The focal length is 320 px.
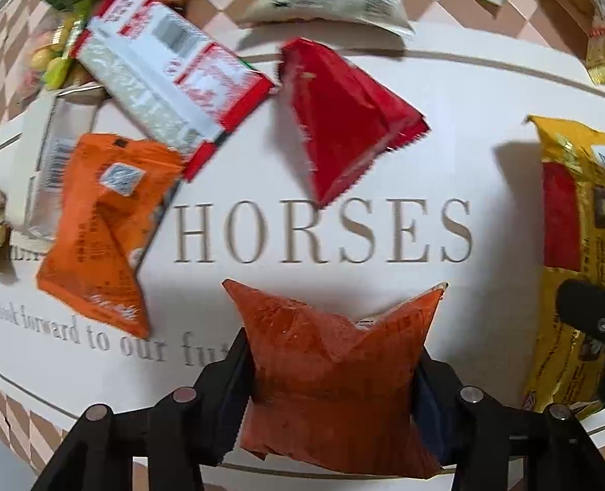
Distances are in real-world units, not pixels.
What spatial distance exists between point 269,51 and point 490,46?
125mm

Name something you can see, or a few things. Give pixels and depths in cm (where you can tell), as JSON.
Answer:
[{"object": "small orange packet", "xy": [337, 390], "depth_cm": 8.8}, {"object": "table", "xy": [503, 72], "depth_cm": 12.7}, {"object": "red packet", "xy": [349, 124]}]

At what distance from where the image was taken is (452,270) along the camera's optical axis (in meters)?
0.136

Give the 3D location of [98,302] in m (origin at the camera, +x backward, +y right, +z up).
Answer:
(-0.158, -0.123, -0.033)

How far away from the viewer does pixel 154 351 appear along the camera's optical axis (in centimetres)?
16.0

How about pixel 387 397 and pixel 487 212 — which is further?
pixel 487 212

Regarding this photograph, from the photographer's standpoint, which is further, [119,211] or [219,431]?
[119,211]

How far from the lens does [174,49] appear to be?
0.473ft

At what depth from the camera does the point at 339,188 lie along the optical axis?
0.138m

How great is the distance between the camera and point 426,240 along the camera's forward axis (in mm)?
138

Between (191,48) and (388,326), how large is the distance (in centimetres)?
17.1

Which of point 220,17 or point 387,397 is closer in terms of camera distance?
point 387,397

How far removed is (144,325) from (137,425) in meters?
0.100

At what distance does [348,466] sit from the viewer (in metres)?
0.084

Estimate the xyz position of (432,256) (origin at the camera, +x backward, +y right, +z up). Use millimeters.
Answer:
(-138, 61, -5)

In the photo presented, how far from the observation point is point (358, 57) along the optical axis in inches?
5.47

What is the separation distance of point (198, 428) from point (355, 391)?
0.048 meters

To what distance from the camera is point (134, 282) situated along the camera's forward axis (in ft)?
0.520
